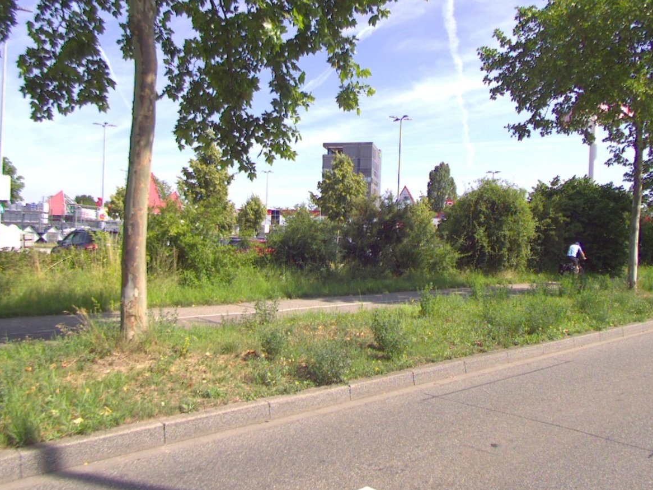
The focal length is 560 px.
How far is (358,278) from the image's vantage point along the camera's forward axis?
61.2ft

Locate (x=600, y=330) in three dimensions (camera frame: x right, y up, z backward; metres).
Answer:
(4.65, -1.39, -9.56)

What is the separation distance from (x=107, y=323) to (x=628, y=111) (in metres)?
15.2

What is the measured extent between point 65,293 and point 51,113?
14.1ft

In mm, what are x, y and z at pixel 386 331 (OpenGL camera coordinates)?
(737, -1026, -6839)

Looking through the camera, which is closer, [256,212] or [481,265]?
[481,265]

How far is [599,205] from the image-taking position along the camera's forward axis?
1111 inches

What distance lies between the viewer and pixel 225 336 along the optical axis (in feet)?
24.9

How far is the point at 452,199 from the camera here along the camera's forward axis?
25088mm

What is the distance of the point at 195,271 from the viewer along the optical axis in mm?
14665

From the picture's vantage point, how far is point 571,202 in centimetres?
2878

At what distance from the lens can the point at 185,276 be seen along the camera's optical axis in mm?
14171

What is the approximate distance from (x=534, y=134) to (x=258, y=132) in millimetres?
10643

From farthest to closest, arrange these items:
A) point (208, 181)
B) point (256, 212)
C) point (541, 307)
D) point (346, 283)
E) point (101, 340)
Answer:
point (256, 212)
point (208, 181)
point (346, 283)
point (541, 307)
point (101, 340)

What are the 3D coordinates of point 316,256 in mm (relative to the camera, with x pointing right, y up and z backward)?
(-335, -361, -17851)

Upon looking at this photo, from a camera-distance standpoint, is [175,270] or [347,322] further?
[175,270]

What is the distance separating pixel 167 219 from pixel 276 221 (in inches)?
166

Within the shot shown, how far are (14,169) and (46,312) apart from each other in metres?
46.5

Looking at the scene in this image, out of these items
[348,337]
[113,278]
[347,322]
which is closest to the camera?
[348,337]

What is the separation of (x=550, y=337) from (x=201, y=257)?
9.63 metres

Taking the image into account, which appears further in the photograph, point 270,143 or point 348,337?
point 270,143

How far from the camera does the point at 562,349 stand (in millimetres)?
8497

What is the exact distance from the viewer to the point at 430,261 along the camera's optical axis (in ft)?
72.2
